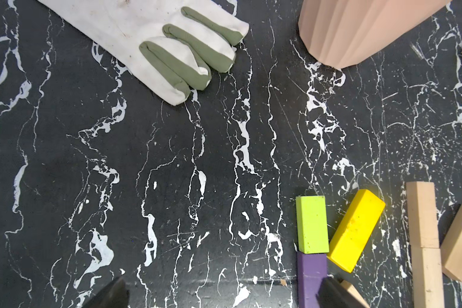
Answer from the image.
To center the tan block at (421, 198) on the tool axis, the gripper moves 9.5 inches to the right and 1.9 inches down.
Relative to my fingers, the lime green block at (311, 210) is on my right.
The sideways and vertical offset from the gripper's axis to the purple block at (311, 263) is 3.7 inches to the right and 3.8 inches down.
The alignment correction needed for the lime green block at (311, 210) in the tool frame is 3.9 inches to the right and 2.0 inches down.
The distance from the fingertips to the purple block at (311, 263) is 6.5 inches.
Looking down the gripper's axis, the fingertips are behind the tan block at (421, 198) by 5.8 inches.
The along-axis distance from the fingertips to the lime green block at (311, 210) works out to 5.0 inches.
